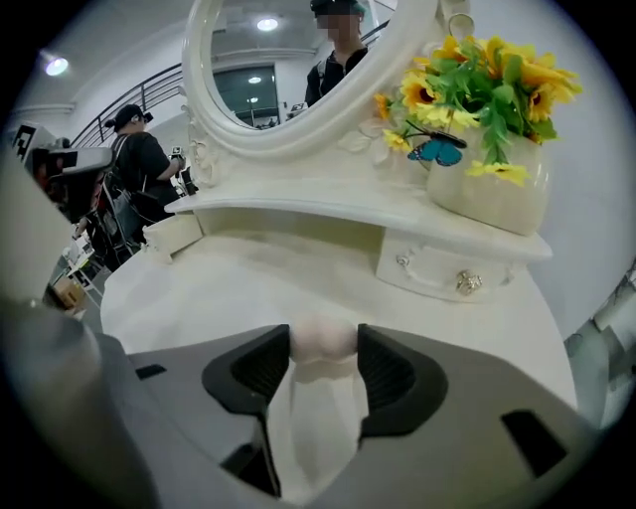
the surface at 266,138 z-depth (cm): 21.6
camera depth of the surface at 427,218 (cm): 10.5
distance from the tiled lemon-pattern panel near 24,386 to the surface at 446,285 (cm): not in this picture
